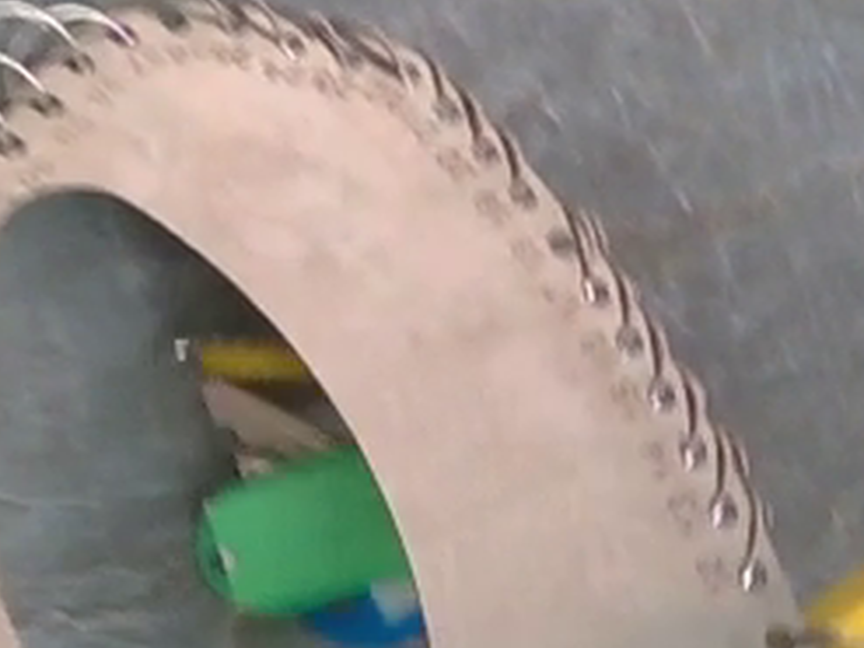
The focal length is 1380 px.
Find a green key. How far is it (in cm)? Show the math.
Pixel: (295, 537)
Edge pixels: (274, 472), (319, 608)
Size in pixels = sqrt((319 - 274)^2 + (608 - 472)^2) = 143 px
Actual size: about 2.3 cm
Distance = focal length * actual size / size in pixels = 1380 * 2.3 / 143 = 22.2 cm
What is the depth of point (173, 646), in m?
0.216
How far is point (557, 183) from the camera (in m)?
0.297
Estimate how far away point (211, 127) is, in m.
0.202
